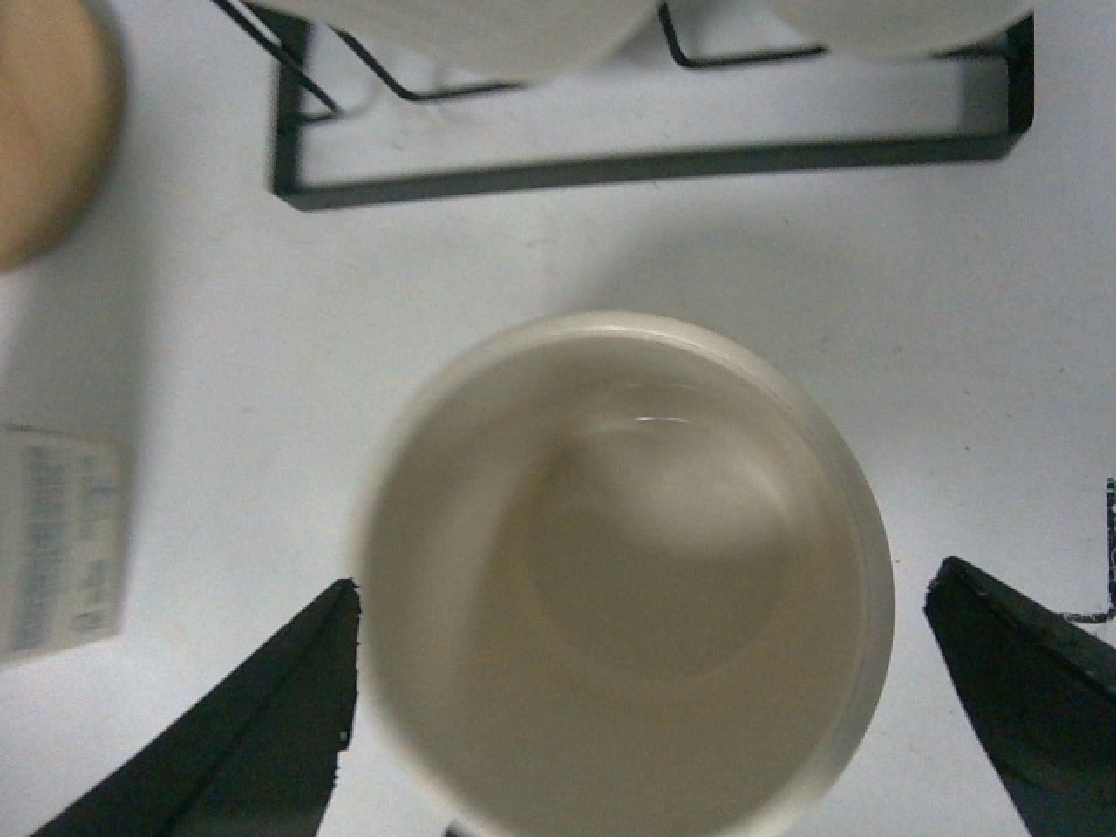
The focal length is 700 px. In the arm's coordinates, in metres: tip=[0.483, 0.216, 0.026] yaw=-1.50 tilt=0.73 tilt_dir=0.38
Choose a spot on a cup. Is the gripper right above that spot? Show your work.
Cup: at (625, 567)
Going straight down, the gripper lands at: (674, 563)
Error right in the image ~ -0.014 m
Error up in the image ~ -0.001 m
Image right, in the arm's axes = (cos(yaw), sin(yaw)) = (cos(-1.50), sin(-1.50)) = (0.071, -0.997)
Image up, in the arm's axes = (-sin(yaw), cos(yaw)) = (0.997, 0.071)
Move = error right * image right + error up * image up = -0.014 * (0.071, -0.997) + (-0.001) * (0.997, 0.071) = (-0.002, 0.014) m
Target = tip + move = (0.483, 0.216) + (-0.002, 0.014) = (0.481, 0.230) m
Distance to move = sqrt((-0.002)**2 + 0.014**2) = 0.014 m
Lined up (within 0.02 m)? 0.014 < 0.02, so yes
